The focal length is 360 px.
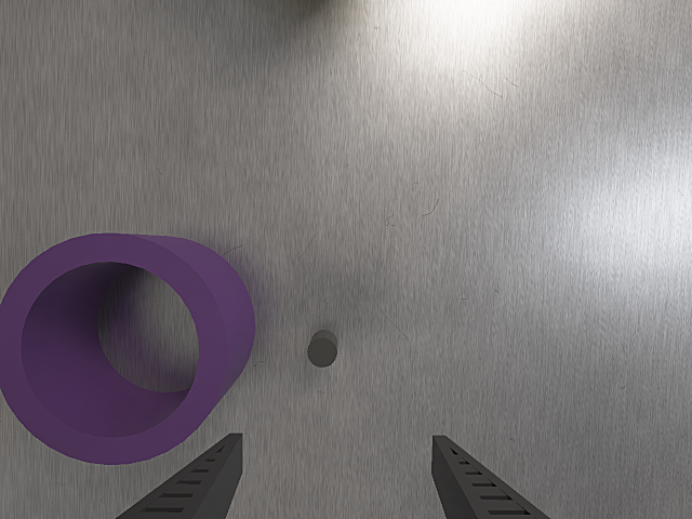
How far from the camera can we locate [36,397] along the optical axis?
0.155 meters

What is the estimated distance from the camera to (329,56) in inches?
7.77

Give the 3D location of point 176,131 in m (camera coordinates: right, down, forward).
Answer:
(-0.093, -0.070, 0.198)

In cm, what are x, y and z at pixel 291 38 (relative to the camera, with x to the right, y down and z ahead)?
(-3.0, -12.1, 19.7)

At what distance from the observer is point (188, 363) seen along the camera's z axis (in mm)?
203

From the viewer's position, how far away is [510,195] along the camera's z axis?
0.201 metres

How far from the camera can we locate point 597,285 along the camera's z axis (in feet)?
0.666

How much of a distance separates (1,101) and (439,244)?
0.253 metres

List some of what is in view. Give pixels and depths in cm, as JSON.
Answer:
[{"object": "cap", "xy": [322, 348], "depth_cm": 18.5}]

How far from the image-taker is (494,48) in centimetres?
19.8

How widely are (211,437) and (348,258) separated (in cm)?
12.8

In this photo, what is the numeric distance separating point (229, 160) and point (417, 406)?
173 mm

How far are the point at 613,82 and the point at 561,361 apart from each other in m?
0.158

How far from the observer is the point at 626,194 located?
0.201 metres

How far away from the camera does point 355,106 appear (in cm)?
19.9
